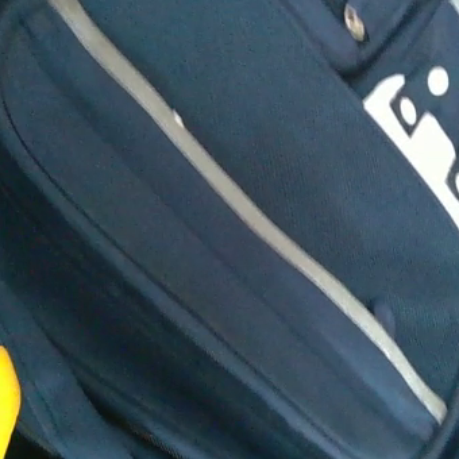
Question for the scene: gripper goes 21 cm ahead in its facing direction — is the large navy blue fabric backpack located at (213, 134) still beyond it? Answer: No
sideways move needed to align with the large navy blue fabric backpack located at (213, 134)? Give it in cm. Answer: Left 2.8 cm
